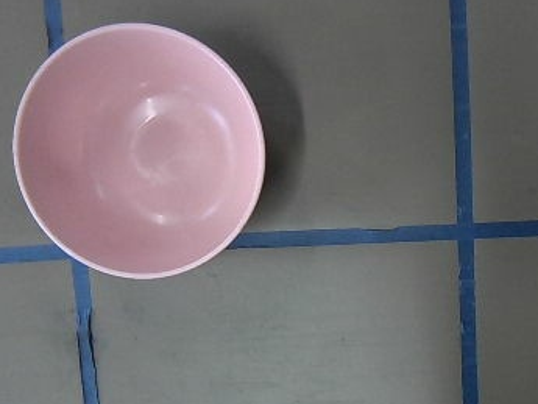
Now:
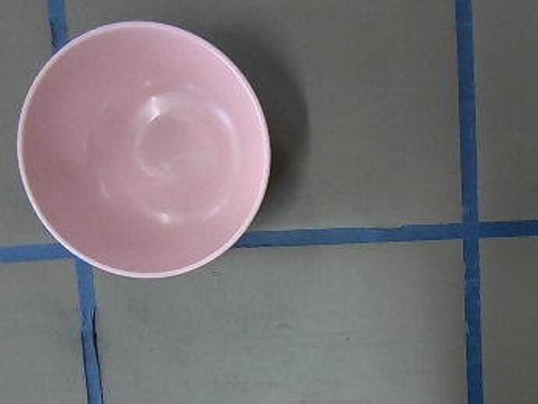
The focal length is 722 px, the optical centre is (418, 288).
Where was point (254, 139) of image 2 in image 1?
[250, 140]
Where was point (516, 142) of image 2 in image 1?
[511, 143]
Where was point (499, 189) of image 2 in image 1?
[494, 190]
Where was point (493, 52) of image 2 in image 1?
[487, 53]
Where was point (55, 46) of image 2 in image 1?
[50, 48]
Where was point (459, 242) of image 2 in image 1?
[453, 243]
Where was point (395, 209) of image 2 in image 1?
[390, 210]
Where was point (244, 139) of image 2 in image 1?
[239, 141]
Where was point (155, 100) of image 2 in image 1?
[150, 102]
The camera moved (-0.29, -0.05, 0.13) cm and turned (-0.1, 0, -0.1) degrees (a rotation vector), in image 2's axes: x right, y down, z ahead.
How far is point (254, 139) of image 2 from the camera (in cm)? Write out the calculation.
In image 1: (250, 140)
Lens distortion: small
With the camera's turn undone = (250, 140) rotated by (0.1, 0, 0.1) degrees = (250, 138)
Shift in x = 250 - 254 = -4 px, too small to triangulate
Depth ≈ 40.3 cm
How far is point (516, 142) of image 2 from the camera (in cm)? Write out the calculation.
In image 1: (511, 143)
Lens distortion: small
With the camera's turn undone = (511, 143) rotated by (0.1, 0, 0.1) degrees = (511, 142)
Shift in x = 511 - 516 = -5 px, too small to triangulate
Depth ≈ 43.5 cm
